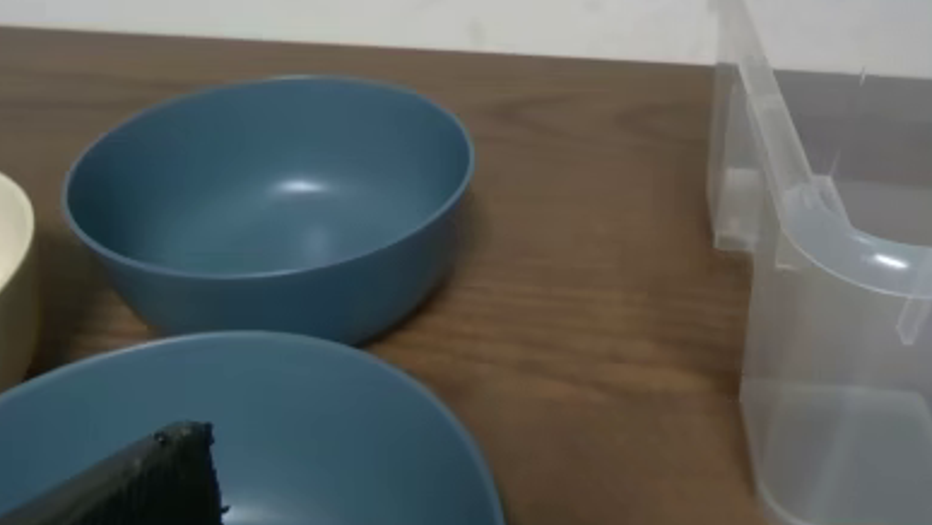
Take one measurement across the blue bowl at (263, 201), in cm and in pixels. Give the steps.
Physical span ≈ 15.3 cm
Opposite edges: (65, 197), (455, 214)
Apparent span = √((455 - 65)² + (214 - 197)²) = 390 px
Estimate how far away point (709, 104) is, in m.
0.551
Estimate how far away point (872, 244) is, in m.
0.193
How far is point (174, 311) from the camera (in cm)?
29.0
